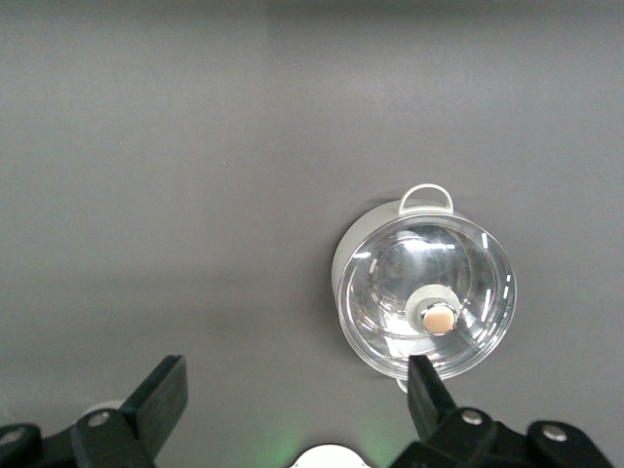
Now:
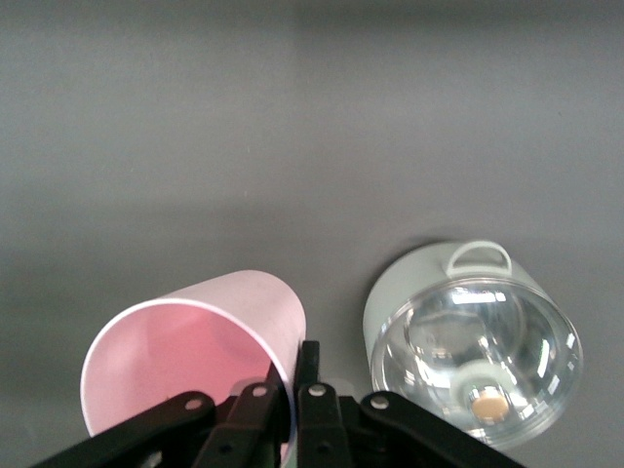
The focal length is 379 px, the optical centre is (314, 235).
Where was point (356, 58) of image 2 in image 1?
[318, 43]
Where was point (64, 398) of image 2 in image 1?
[46, 371]
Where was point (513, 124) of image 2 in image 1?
[451, 98]
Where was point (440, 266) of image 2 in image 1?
[394, 211]
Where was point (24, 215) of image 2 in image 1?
[17, 187]
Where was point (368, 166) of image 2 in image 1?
[331, 135]
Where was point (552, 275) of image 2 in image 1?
[494, 230]
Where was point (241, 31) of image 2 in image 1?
[221, 20]
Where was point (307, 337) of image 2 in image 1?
[282, 297]
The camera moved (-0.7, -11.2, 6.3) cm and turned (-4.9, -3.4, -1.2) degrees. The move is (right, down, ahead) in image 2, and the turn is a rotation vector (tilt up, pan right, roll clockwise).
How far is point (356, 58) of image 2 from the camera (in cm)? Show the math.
Match in image 1: (318, 43)
Lens distortion: small
With the camera's turn undone = (318, 43) rotated by (4.9, 3.4, 1.2) degrees = (346, 0)
Shift in y = 0 - 58 = -58 px
Pixels from centre = 0 - 235 = -235 px
Depth = (focal length × move down - pixels from centre × move ahead) / shift = (379 × (-11.2) - (-235) × 6.3) / (-58) = (-4244.8 - (-1480.5)) / (-58) = -2764.3 / (-58) = 47.7 cm
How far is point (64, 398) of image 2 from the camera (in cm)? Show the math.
Match in image 1: (46, 371)
Lens distortion: small
With the camera's turn undone = (46, 371) rotated by (4.9, 3.4, 1.2) degrees = (82, 326)
Shift in y = 326 - 398 = -72 px
Pixels from centre = 326 - 235 = 91 px
Depth = (focal length × move down - pixels from centre × move ahead) / shift = (379 × (-11.2) - 91 × 6.3) / (-72) = (-4244.8 - 573.3) / (-72) = -4818.1 / (-72) = 66.9 cm
